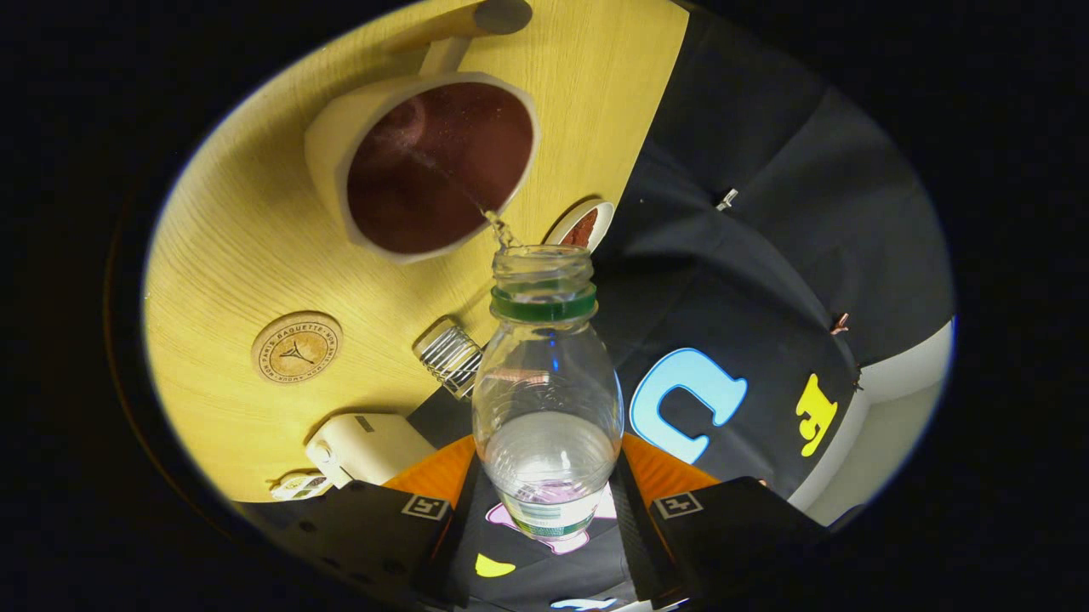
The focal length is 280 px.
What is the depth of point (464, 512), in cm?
6.7
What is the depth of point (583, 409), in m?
0.090
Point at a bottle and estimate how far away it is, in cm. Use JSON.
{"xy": [546, 393], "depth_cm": 8.9}
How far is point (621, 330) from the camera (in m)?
0.656
